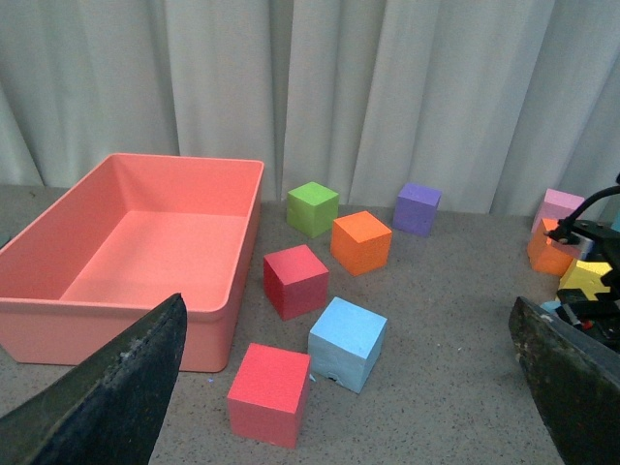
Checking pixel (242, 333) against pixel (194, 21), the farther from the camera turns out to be pixel (194, 21).
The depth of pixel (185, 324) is 0.103 metres.
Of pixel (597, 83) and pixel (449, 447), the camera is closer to pixel (449, 447).
